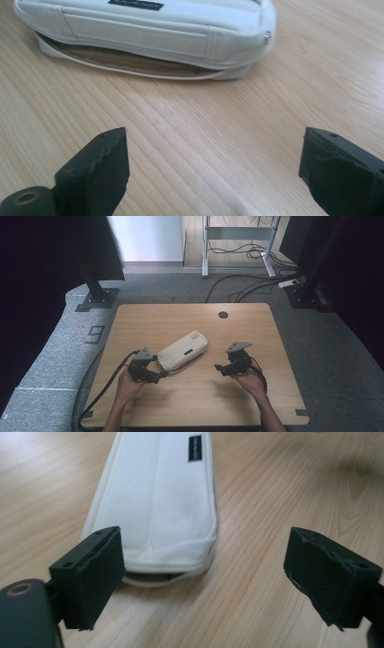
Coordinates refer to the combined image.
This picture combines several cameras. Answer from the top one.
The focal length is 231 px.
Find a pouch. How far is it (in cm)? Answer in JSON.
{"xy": [150, 32], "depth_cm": 17.6}
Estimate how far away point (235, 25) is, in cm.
16.9
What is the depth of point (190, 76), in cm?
20.8
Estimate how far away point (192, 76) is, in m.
0.208
